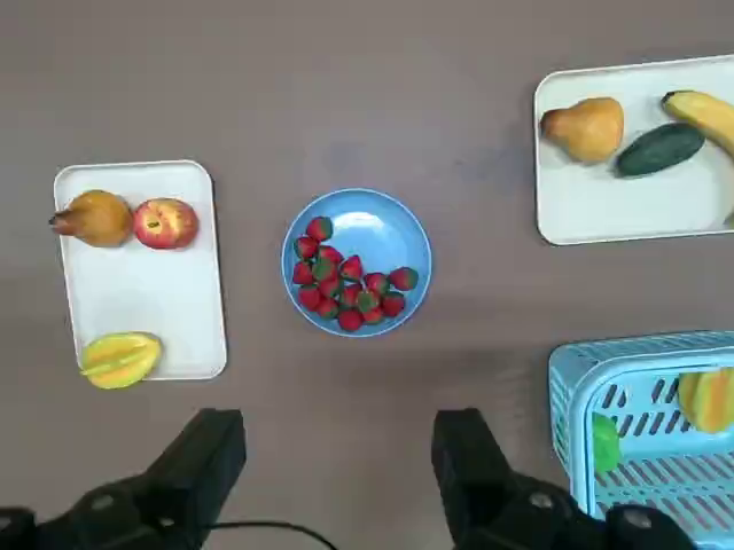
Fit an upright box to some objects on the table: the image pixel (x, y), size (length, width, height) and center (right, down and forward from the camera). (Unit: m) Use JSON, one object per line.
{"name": "blue bowl", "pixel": [373, 225], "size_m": [0.196, 0.194, 0.019], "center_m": [-0.013, -0.016, 0.602]}

